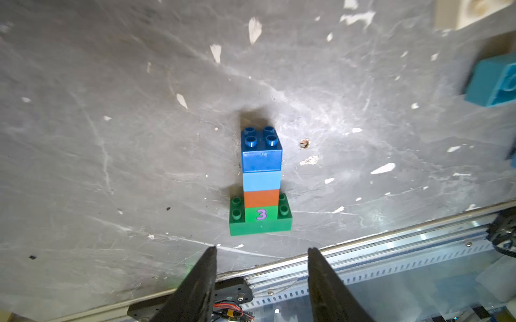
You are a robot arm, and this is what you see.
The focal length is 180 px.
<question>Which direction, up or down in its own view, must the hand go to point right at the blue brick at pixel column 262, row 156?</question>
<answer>up</answer>
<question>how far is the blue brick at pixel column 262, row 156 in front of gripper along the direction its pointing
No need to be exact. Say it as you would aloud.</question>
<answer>sixty-one millimetres</answer>
